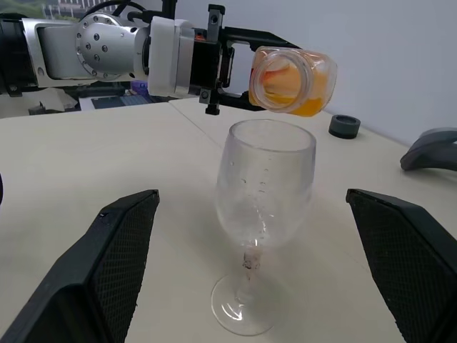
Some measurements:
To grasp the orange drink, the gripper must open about 1.8 inches.
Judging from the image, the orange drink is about 2.6 inches long.
